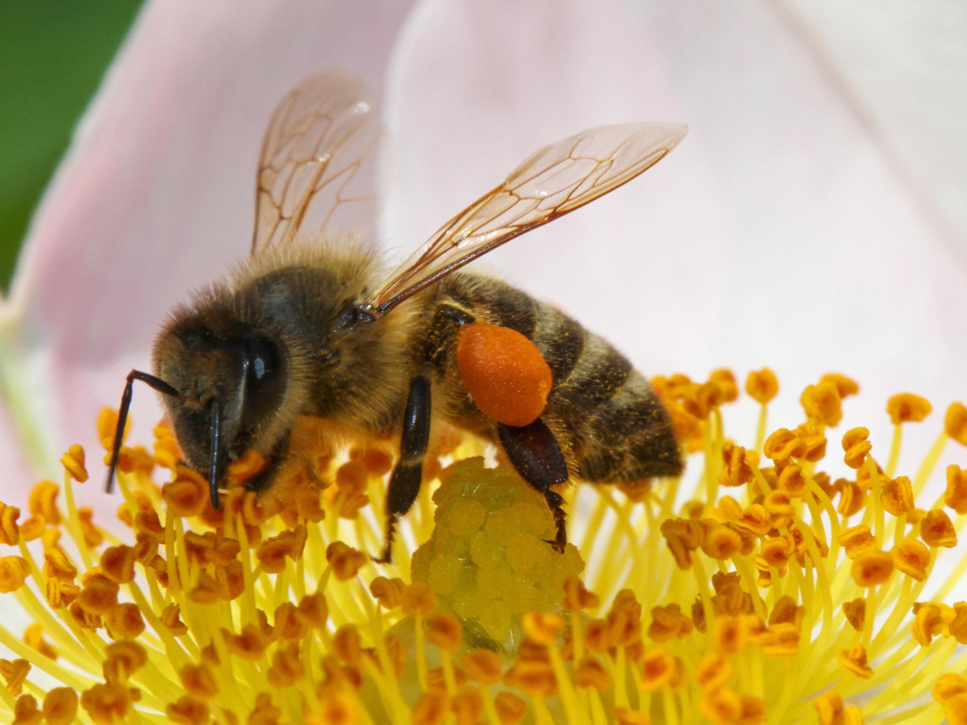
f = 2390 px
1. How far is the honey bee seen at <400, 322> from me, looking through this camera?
5.8 centimetres.
